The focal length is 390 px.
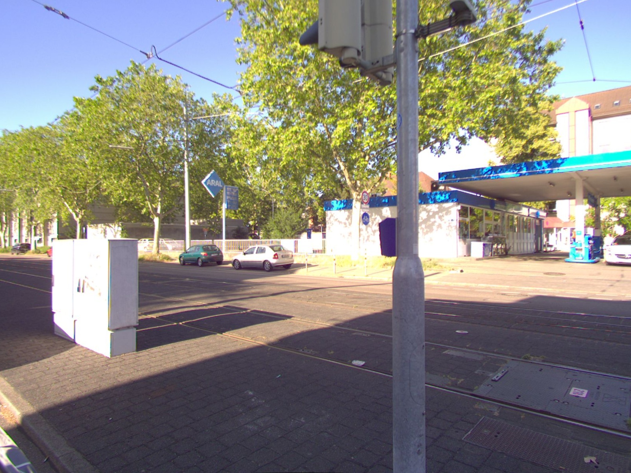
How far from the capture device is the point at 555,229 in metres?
48.8

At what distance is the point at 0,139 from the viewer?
4913cm

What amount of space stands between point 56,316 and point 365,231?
21.4 metres

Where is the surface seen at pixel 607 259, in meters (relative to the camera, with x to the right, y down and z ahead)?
(14.15, 1.07, 19.59)

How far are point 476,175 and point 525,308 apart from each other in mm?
15545

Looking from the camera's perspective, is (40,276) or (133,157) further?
(133,157)

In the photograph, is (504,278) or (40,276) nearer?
(504,278)

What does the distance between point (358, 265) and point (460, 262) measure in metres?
5.81

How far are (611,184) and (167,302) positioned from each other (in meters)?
27.1

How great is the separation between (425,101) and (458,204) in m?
22.6

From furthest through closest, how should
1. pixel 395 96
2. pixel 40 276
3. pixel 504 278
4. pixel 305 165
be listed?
pixel 305 165 > pixel 40 276 > pixel 504 278 > pixel 395 96

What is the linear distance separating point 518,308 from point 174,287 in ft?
30.2

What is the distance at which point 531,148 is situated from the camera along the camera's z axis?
50.1m

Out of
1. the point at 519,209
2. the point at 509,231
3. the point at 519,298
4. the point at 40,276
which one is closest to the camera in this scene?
the point at 519,298

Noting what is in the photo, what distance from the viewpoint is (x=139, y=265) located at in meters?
4.95

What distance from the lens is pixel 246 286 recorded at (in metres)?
12.5

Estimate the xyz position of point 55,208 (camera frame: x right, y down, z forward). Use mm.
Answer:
(-30473, -3148, 45113)

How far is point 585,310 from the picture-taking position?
779cm

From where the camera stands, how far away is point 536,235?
3927 cm

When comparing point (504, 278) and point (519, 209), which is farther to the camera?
point (519, 209)

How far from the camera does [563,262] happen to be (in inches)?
852

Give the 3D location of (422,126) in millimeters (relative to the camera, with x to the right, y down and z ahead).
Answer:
(509, -512, 1898)

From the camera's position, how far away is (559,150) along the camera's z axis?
162ft
